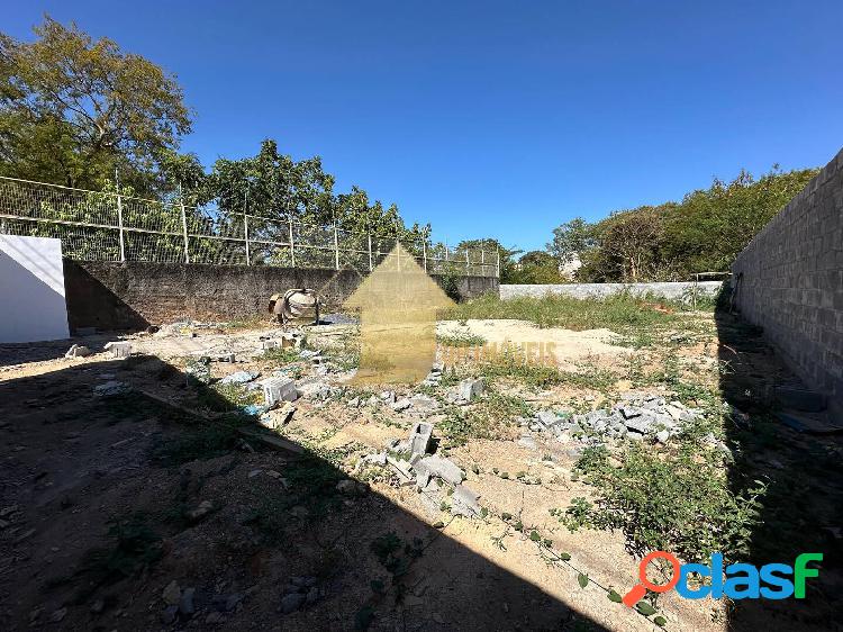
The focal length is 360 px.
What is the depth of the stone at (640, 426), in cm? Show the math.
Edges: (625, 424), (651, 424)
Actual size ≈ 24.3 cm
Size in pixels = 651 - 625 = 26 px
Depth = focal length × actual size / size in pixels = 360 × 24.3 / 26 = 336.5 cm
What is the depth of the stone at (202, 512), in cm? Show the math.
Edges: (189, 520), (212, 503)
Actual size ≈ 18.0 cm
Size in pixels = √((212 - 189)² + (520 - 503)²) = 29 px
Depth = focal length × actual size / size in pixels = 360 × 18.0 / 29 = 223.4 cm
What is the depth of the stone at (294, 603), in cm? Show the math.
Edges: (280, 601), (305, 601)
Actual size ≈ 11.7 cm
Size in pixels = 305 - 280 = 25 px
Depth = focal length × actual size / size in pixels = 360 × 11.7 / 25 = 168.5 cm
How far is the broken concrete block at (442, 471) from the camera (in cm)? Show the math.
Edges: (420, 460), (463, 477)
Actual size ≈ 35.8 cm
Size in pixels = √((463 - 420)² + (477 - 460)²) = 46 px
Depth = focal length × actual size / size in pixels = 360 × 35.8 / 46 = 280.2 cm
